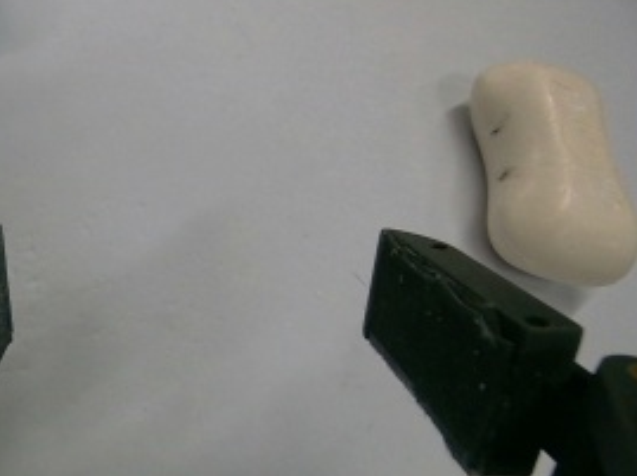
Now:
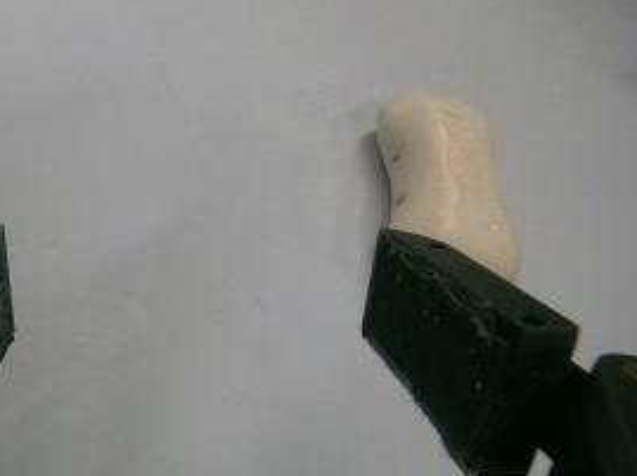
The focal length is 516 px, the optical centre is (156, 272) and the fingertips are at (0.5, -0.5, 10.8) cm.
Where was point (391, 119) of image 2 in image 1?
[490, 89]
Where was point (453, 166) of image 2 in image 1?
[567, 140]
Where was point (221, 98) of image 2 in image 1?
[306, 59]
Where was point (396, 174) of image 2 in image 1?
[495, 147]
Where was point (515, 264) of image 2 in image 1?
[635, 244]
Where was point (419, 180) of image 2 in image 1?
[527, 154]
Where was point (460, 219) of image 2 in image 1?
[581, 195]
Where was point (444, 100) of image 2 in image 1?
[552, 70]
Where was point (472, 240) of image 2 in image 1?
[594, 218]
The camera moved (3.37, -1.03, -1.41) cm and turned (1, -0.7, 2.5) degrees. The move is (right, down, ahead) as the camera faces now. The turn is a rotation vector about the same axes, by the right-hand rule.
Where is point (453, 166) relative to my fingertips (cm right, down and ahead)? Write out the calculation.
In image 1: (567, 140)
Lens distortion: small
Corrected for the turn = (567, 140) rotated by (-1, 0.7, -2.5) degrees = (569, 130)
Parallax in x = 569 - 453 = 116 px
Pixels from centre = 569 - 156 = 413 px
Depth = (focal length · move right - pixels from centre · move ahead) / parallax = (516 · 3.37 - 413 · (-1.41)) / 116 = (1738.92 - (-582.33)) / 116 = 2321.25 / 116 = 20.0 cm
Right of the camera = (x - centre x) · depth / focal length = (453 - 156) · 20.0 / 516 = 11.5 cm
Down from the camera = (y - centre y) · depth / focal length = (166 - 272) · 20.0 / 516 = -4.1 cm
From the fingertips = (right, down, depth) - fingertips = (11.5, -4.1, 20.0) - (0.5, -0.5, 10.8) = (11.0, -3.6, 9.2) cm
Would closing now pinch that exact spot? no
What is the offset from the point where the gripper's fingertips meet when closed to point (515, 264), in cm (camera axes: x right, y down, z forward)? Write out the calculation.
In image 1: (635, 244)
Lens distortion: small
Corrected for the turn = (635, 244) rotated by (-1, 0.7, -2.5) degrees = (645, 232)
Parallax in x = 645 - 515 = 130 px
Pixels from centre = 645 - 156 = 489 px
Depth = (focal length · move right - pixels from centre · move ahead) / parallax = (516 · 3.37 - 489 · (-1.41)) / 130 = (1738.92 - (-689.49)) / 130 = 2428.41 / 130 = 18.7 cm
Right of the camera = (x - centre x) · depth / focal length = (515 - 156) · 18.7 / 516 = 13.0 cm
Down from the camera = (y - centre y) · depth / focal length = (264 - 272) · 18.7 / 516 = -0.3 cm
From the fingertips = (right, down, depth) - fingertips = (13.0, -0.3, 18.7) - (0.5, -0.5, 10.8) = (12.5, 0.2, 7.9) cm
Would closing now pinch that exact spot? no
